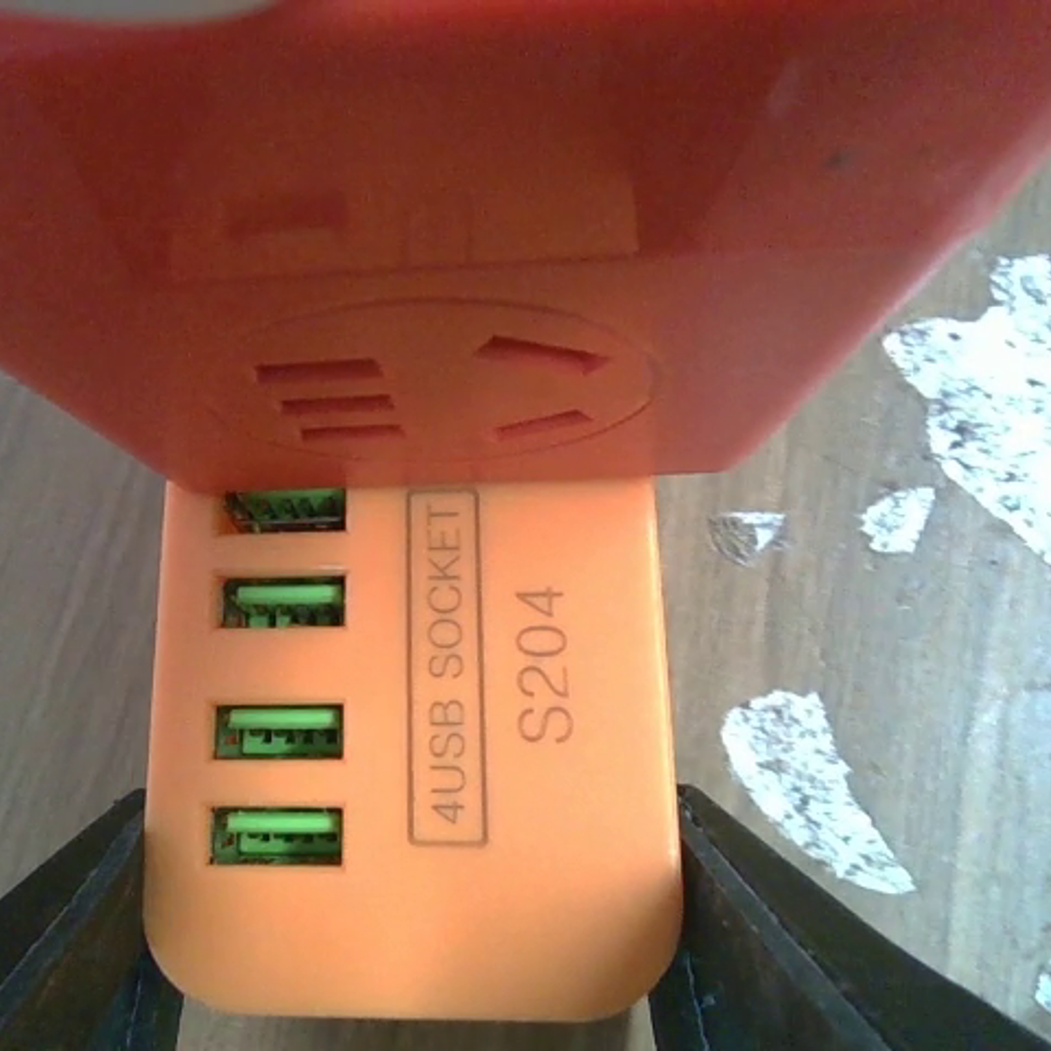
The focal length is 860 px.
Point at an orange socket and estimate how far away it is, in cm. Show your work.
Position in the image: (410, 793)
Edge pixels: (152, 751), (671, 751)
Size in pixels = 671 - 152 = 519 px
Real size ~ 5.0 cm
Depth = focal length * real size / size in pixels = 860 * 5.0 / 519 = 8.3 cm
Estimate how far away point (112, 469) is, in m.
0.122
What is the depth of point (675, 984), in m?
0.084
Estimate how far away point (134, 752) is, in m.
0.112
